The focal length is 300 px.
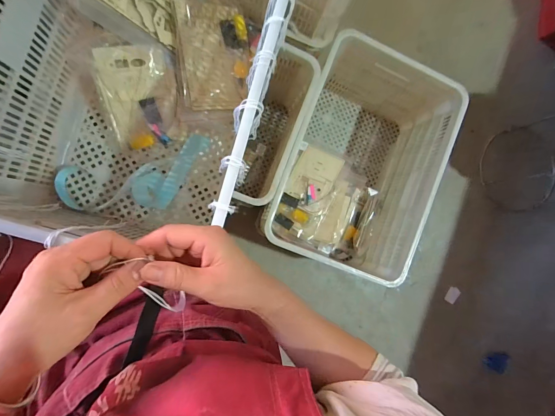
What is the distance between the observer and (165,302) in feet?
1.07

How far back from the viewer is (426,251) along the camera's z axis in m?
1.19

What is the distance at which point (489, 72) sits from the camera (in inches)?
49.42

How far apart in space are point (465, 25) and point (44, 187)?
5.017 ft

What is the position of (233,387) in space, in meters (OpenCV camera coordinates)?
(-0.036, 0.148, 0.242)

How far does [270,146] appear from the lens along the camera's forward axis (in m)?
1.10

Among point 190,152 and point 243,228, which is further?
point 243,228

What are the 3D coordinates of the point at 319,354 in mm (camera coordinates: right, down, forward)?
(48, 166, 335)

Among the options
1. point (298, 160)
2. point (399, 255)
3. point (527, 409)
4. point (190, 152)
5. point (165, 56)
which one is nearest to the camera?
point (165, 56)

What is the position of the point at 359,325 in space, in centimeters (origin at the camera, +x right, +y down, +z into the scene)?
(30.7, 44.1, 111.4)

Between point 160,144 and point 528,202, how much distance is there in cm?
148.2

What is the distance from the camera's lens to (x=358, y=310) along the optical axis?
3.721 feet

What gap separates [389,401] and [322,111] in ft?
3.30

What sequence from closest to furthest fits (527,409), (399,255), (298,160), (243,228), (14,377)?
1. (14,377)
2. (399,255)
3. (298,160)
4. (243,228)
5. (527,409)

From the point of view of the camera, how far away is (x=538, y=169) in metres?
1.28

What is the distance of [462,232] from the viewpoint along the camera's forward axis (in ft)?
4.36

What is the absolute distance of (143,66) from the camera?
639 mm

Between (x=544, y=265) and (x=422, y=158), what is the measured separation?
34.73 inches

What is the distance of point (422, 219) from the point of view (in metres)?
0.85

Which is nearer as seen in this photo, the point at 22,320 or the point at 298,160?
the point at 22,320

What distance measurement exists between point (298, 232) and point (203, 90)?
496 mm

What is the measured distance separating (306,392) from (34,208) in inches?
21.48

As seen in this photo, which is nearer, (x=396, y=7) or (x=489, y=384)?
(x=396, y=7)
